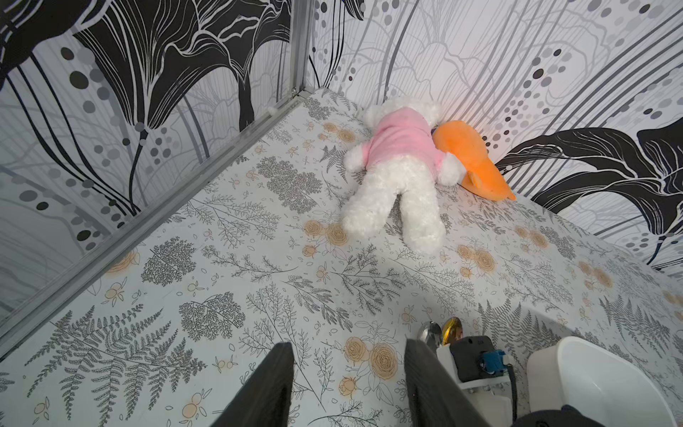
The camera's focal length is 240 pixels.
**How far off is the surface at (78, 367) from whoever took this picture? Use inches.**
9.4 inches.

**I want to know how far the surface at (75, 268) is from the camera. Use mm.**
320 millimetres.

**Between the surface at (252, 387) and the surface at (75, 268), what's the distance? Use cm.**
41.9 centimetres.

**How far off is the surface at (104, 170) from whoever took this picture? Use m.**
0.304 metres.

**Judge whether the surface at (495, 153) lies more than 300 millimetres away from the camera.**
Yes.

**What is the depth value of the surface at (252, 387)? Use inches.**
2.7 inches.

